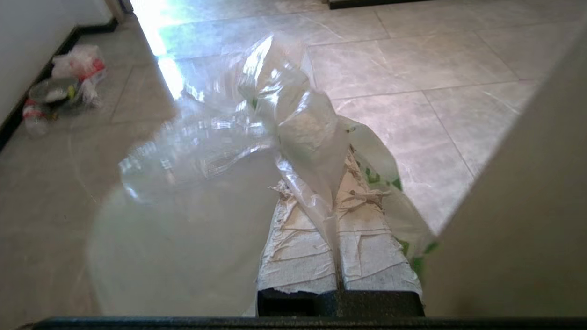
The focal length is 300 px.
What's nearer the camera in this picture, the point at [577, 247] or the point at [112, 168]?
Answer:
point at [577, 247]
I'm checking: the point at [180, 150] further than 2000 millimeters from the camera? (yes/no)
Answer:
no
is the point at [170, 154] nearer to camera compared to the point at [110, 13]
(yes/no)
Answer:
yes
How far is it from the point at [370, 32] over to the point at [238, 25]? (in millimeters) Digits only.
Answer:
690
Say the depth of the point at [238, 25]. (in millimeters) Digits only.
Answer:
1607
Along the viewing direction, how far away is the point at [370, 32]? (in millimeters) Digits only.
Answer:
1487
